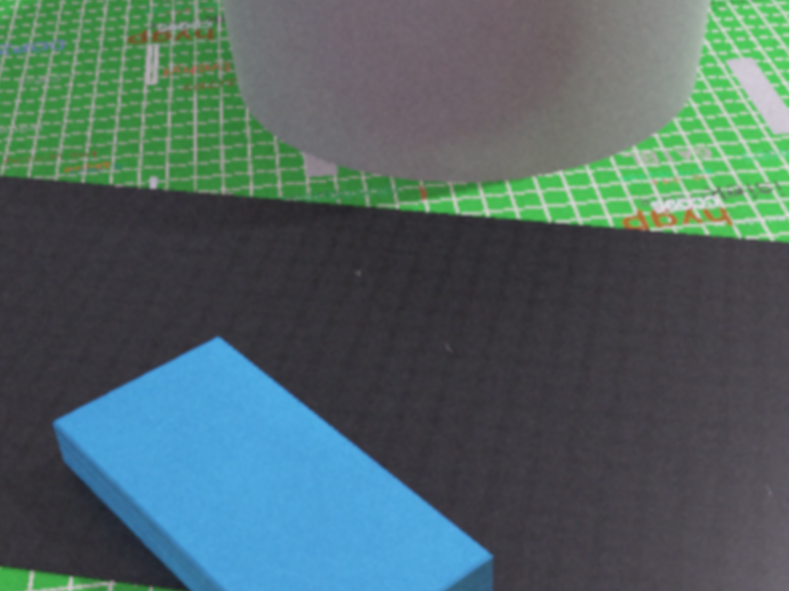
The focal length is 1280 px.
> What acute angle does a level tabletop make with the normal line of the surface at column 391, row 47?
3°
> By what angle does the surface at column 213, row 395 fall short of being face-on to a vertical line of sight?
0°
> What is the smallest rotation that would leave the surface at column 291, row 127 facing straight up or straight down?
87°
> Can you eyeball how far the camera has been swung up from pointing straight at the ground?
54°
